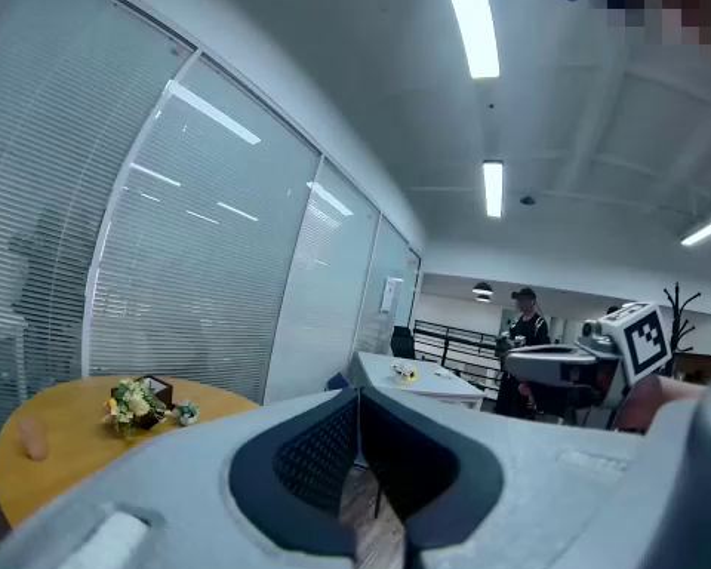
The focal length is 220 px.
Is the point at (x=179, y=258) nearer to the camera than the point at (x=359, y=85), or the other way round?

When the point at (x=359, y=85) and the point at (x=179, y=258) are compared by distance to the camera, the closer is the point at (x=179, y=258).

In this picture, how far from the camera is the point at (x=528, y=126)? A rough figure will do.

In this image, the depth of the point at (x=528, y=126) is roughly 1.8m.

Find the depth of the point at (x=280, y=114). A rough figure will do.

The photo places the point at (x=280, y=114) at a depth of 1.2m.

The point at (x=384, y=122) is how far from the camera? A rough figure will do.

The camera is separated from the point at (x=384, y=122) by 2.4m.

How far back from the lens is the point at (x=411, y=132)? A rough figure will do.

The point at (x=411, y=132) appears at a camera distance of 2.5m.

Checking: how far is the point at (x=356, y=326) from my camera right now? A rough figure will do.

From the lens, the point at (x=356, y=326) is about 2.5m away.

